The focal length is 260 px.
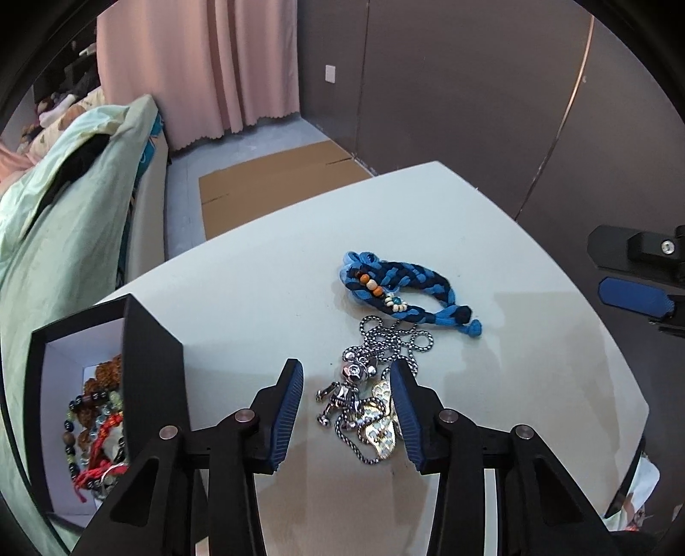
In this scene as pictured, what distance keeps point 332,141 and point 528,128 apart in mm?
1001

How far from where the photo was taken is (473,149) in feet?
1.738

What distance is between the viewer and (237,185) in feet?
3.101

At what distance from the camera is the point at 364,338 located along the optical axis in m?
0.149

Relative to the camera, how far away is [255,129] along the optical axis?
126.5 centimetres

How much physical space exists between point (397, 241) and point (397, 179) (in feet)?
0.274

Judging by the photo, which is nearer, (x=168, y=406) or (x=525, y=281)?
(x=168, y=406)

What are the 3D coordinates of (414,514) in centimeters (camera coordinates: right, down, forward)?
(3.6, 11.0, 9.7)

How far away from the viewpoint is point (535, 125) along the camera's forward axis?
34.7 centimetres

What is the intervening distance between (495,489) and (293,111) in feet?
5.666

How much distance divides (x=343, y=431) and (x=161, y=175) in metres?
1.110

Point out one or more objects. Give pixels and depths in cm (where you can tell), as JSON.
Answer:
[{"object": "black box", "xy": [86, 402]}, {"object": "white table", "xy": [266, 278], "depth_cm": 16.9}, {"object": "bear pendant", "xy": [355, 385], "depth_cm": 13.3}]

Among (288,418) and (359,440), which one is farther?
(359,440)

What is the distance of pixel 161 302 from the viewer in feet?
0.510

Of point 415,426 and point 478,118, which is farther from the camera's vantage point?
point 478,118

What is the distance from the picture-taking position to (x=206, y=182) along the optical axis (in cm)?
96.7

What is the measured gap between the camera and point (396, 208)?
0.686ft

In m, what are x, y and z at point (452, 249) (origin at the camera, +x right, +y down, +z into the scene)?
(0.082, -0.037, 0.188)
